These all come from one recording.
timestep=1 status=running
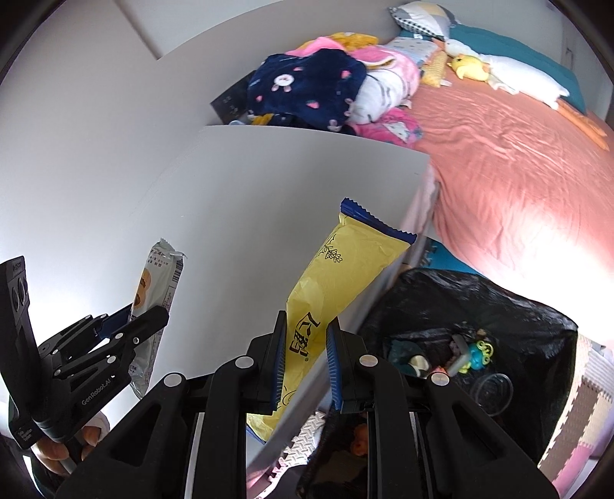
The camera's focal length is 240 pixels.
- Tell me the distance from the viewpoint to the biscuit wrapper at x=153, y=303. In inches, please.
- From where the picture was taken, the biscuit wrapper at x=153, y=303 is about 6 inches away.
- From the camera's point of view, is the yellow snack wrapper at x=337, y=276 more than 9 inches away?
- no
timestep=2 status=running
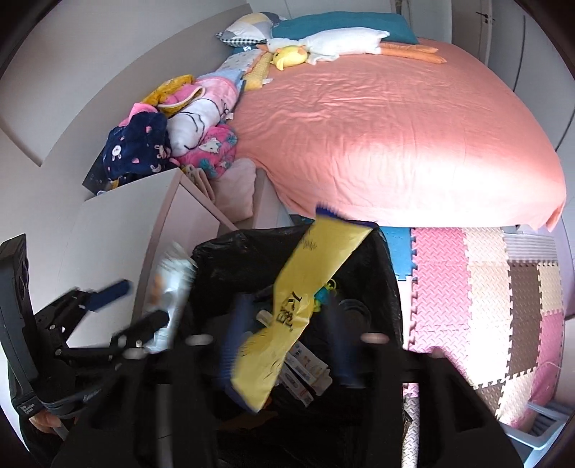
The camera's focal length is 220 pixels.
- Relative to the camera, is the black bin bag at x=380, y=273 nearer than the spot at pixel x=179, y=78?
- yes
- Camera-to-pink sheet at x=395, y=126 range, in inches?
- The pink sheet at x=395, y=126 lies at roughly 24 inches from the camera.
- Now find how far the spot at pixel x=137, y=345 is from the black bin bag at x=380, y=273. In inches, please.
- The segment joining the black bin bag at x=380, y=273 and the spot at pixel x=137, y=345 has a length of 11 inches.
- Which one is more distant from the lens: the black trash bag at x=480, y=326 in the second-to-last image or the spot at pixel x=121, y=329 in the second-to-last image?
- For the black trash bag at x=480, y=326 in the second-to-last image versus the spot at pixel x=121, y=329 in the second-to-last image, the deeper object is the black trash bag at x=480, y=326 in the second-to-last image.
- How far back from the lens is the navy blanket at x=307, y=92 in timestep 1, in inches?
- The camera sees the navy blanket at x=307, y=92 in timestep 1 at a depth of 15 inches.
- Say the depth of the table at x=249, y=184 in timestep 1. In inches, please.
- The table at x=249, y=184 in timestep 1 is at a depth of 12 inches.
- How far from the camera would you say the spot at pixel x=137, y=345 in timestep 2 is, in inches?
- As far as I can tell, the spot at pixel x=137, y=345 in timestep 2 is 4 inches from the camera.
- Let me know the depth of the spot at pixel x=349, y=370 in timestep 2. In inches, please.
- The z-distance from the camera to the spot at pixel x=349, y=370 in timestep 2 is 3 inches.
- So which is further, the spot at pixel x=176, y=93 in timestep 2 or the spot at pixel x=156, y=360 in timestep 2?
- When the spot at pixel x=176, y=93 in timestep 2 and the spot at pixel x=156, y=360 in timestep 2 are compared by camera distance, the farther is the spot at pixel x=176, y=93 in timestep 2.
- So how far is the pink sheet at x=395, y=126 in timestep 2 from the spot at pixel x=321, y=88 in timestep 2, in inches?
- From the pink sheet at x=395, y=126 in timestep 2 to the spot at pixel x=321, y=88 in timestep 2 it is 16 inches.
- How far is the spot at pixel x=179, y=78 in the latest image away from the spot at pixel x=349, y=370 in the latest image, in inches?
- The spot at pixel x=179, y=78 in the latest image and the spot at pixel x=349, y=370 in the latest image sit about 41 inches from each other.
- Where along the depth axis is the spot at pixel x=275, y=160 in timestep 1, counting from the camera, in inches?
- Seen from the camera, the spot at pixel x=275, y=160 in timestep 1 lies at a depth of 12 inches.
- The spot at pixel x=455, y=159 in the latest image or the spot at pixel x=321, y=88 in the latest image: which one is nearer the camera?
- Out of the spot at pixel x=455, y=159 in the latest image and the spot at pixel x=321, y=88 in the latest image, closest to the camera is the spot at pixel x=455, y=159 in the latest image.
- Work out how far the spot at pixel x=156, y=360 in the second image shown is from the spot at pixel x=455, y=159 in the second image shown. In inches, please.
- The segment joining the spot at pixel x=156, y=360 in the second image shown and the spot at pixel x=455, y=159 in the second image shown has a length of 33 inches.
